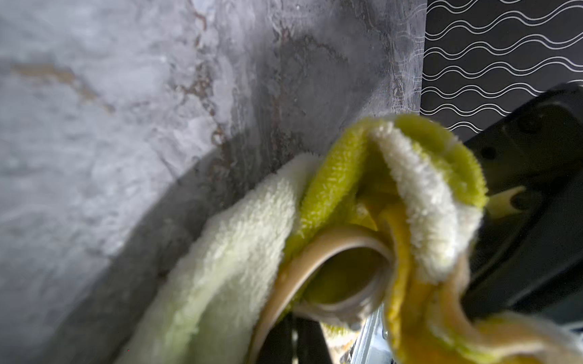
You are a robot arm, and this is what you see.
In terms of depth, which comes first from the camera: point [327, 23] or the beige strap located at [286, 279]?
The beige strap located at [286, 279]
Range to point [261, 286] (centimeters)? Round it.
Around 6 cm
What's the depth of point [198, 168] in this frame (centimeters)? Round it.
Around 7 cm
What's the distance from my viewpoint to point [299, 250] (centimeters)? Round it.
Around 7 cm
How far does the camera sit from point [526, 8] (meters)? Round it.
Around 0.40 m
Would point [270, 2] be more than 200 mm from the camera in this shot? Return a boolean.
False
